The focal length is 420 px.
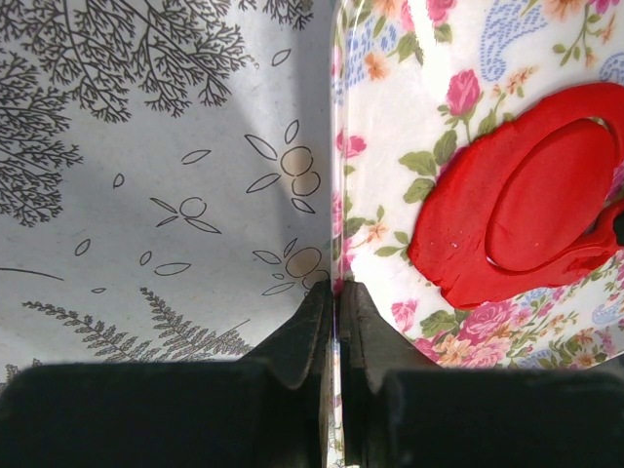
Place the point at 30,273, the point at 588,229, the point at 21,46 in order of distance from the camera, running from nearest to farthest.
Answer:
1. the point at 21,46
2. the point at 30,273
3. the point at 588,229

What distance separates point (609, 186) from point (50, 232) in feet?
0.65

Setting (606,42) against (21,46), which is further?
(606,42)

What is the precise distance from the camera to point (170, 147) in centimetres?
10.7

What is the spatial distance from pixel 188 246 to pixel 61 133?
42mm

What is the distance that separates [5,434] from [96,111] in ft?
0.27

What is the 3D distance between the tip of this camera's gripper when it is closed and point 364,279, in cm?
0.9

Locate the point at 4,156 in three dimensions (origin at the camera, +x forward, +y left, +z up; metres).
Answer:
(0.097, 0.067, 0.017)

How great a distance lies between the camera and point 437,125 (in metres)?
0.12

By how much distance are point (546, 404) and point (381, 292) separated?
0.421ft

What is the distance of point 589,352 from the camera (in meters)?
0.24

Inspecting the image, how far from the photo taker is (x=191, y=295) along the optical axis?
134mm

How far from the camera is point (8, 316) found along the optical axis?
0.386 feet

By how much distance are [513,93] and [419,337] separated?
0.11 m

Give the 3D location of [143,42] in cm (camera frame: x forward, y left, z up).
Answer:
(9.3, 3.6, 4.1)

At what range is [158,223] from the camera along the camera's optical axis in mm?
117

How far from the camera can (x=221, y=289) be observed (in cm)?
13.6

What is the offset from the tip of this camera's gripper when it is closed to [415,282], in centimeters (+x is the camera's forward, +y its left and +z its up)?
(1.2, -3.0, 0.2)

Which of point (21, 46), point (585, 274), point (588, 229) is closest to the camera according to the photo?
point (21, 46)

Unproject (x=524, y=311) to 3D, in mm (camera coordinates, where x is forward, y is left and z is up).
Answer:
(201, -107, -39)

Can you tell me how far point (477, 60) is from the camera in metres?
0.12

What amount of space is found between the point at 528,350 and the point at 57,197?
23.4 cm

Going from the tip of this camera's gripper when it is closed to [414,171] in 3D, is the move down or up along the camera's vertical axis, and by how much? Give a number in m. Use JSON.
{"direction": "up", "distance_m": 0.040}

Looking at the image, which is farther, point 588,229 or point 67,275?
point 588,229

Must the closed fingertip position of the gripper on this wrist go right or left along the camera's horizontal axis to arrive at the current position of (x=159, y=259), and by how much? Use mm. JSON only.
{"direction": "left", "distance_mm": 54}

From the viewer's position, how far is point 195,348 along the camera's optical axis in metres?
0.15

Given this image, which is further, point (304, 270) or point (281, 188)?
point (304, 270)
